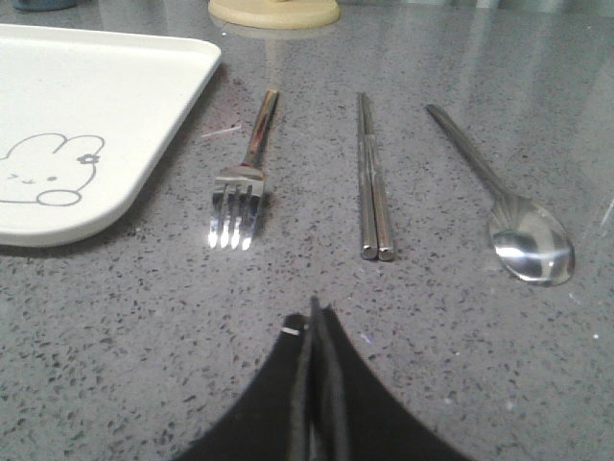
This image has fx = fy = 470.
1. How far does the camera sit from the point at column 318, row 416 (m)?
0.093 metres
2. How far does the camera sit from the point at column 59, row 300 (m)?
0.179 metres
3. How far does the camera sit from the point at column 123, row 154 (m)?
0.266 metres
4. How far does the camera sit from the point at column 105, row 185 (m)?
0.239 metres
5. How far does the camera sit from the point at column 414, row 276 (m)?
0.200 metres
